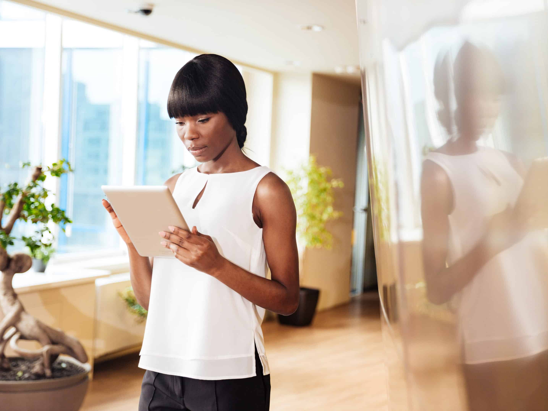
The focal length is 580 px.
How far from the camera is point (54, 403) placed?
97.7 inches

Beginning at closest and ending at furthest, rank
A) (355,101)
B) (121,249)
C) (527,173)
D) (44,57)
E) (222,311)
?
(527,173) → (222,311) → (44,57) → (121,249) → (355,101)

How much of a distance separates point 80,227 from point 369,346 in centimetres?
246

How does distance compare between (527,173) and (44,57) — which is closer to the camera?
(527,173)

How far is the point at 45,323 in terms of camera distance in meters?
3.17

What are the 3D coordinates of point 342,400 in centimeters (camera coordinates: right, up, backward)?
(40, -115, -337)

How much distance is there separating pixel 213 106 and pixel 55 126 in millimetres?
3139

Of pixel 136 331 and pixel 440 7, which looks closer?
pixel 440 7

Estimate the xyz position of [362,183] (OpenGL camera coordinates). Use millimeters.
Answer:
(1043, 259, -6810)

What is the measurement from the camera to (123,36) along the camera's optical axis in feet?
14.7

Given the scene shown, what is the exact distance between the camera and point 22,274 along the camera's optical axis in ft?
11.1

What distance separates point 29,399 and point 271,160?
3694 millimetres

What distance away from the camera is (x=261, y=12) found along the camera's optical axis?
3.57 meters

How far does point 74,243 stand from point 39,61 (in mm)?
1331

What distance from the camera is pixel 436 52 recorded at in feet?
1.57

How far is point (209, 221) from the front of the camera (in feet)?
3.30

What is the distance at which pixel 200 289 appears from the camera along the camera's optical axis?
0.98 metres

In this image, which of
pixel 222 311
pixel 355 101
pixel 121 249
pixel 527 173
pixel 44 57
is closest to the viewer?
pixel 527 173

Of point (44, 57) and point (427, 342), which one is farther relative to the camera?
point (44, 57)

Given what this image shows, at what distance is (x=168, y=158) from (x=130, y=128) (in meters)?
0.57

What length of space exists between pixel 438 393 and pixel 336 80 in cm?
571

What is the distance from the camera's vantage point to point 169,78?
4940 mm

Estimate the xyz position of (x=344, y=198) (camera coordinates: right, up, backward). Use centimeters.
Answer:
(78, 7, -635)
